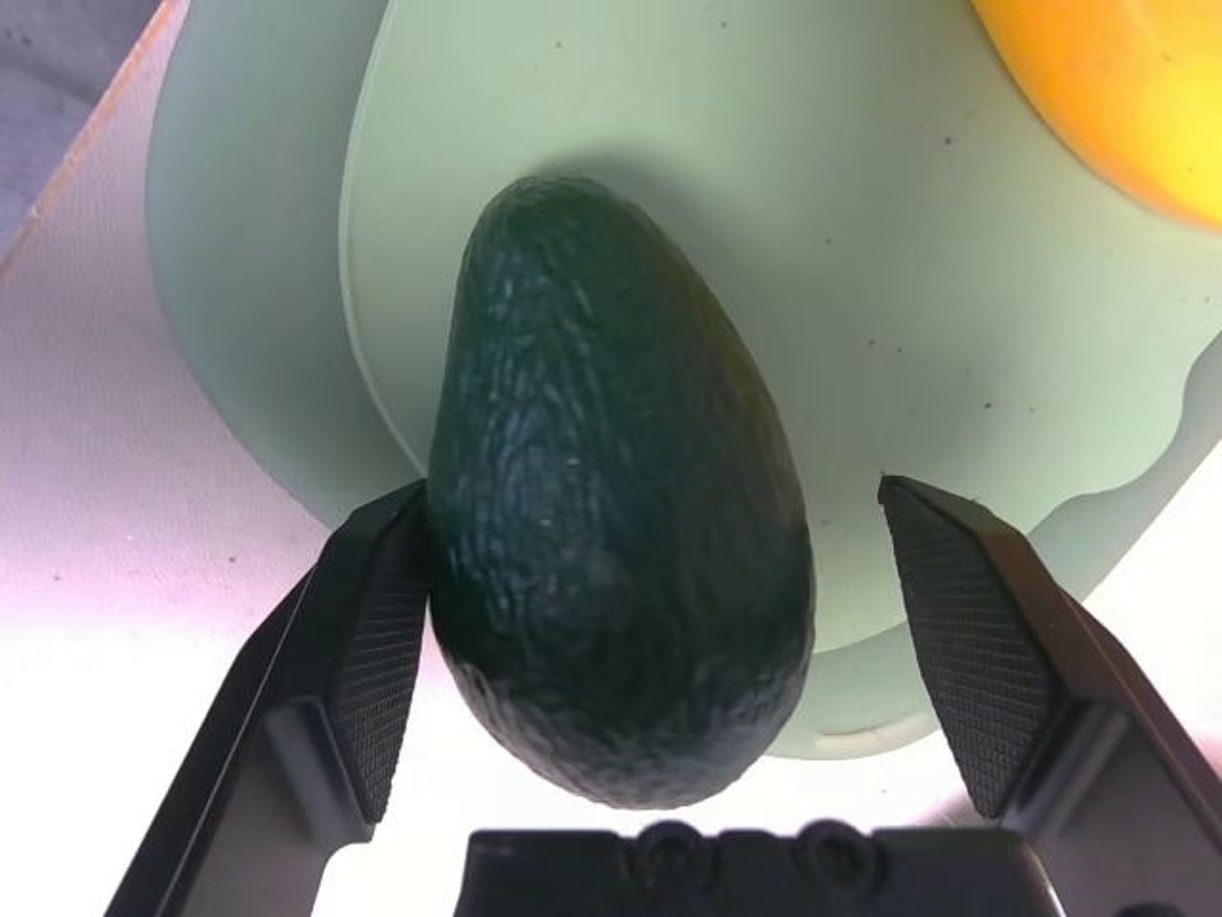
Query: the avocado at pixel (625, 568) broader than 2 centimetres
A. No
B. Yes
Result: B.
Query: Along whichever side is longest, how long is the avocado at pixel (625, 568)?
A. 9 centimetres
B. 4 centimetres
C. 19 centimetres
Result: A.
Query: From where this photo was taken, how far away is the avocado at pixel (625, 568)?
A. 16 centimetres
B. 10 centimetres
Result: B.
